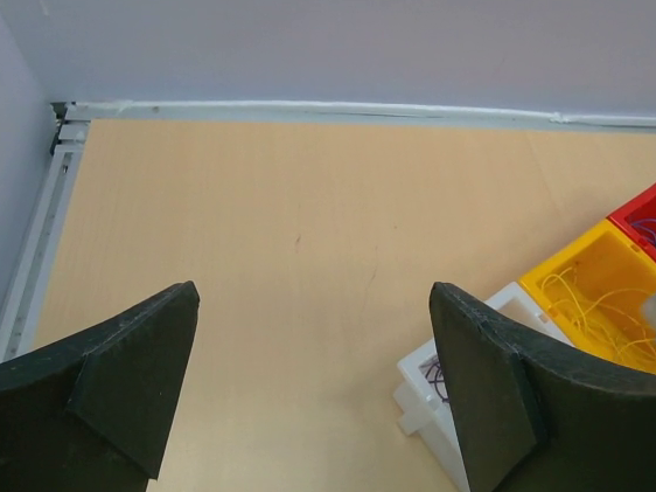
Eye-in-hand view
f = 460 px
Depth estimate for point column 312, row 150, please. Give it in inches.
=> Roughly 19.8 in.
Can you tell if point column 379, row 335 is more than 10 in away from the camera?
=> yes
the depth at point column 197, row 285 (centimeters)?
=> Depth: 40.5 cm.
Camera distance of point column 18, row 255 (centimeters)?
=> Around 41.9 cm.
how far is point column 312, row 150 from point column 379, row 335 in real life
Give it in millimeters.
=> Straight line: 220 mm.
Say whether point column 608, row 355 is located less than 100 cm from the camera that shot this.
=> yes
